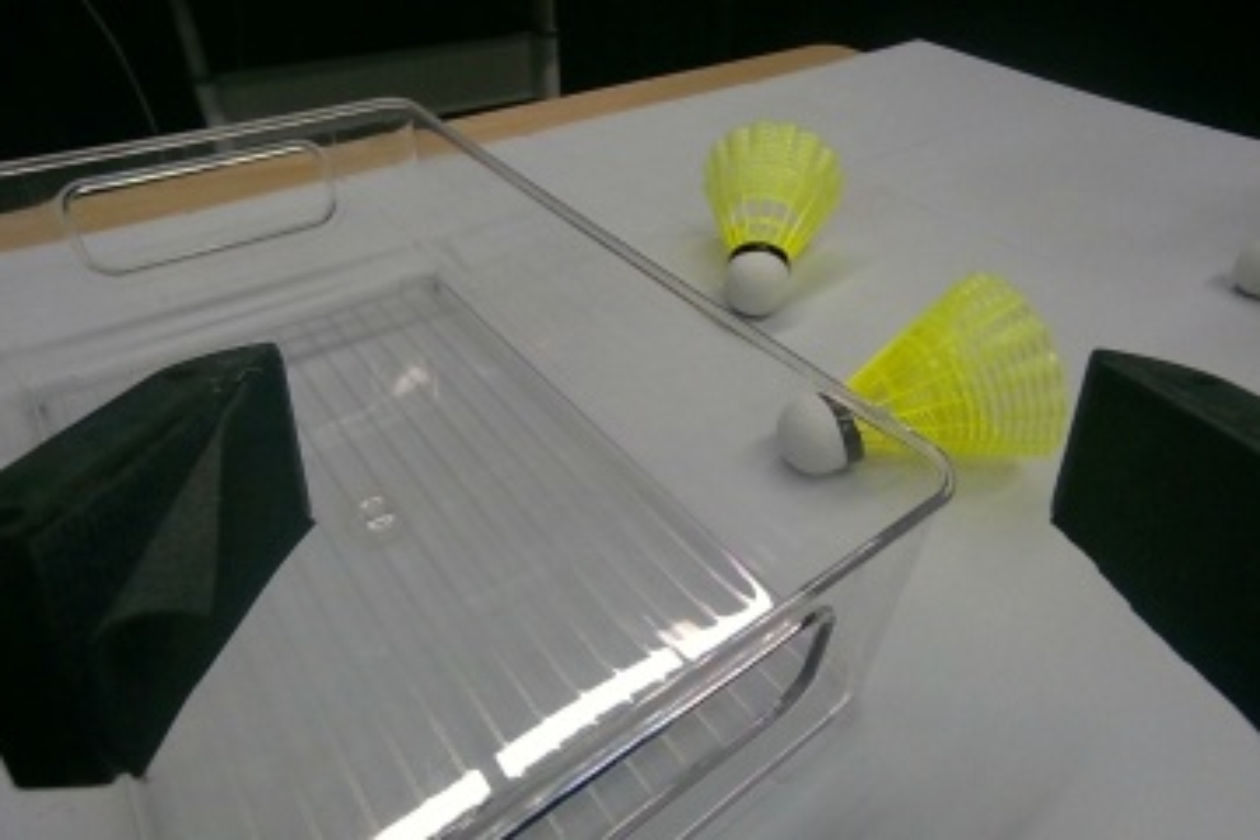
estimated depth of the binned shuttlecock at [775, 180] (centimetres): 32.1
estimated width of the binned shuttlecock at [775, 180] (centimetres): 5.2
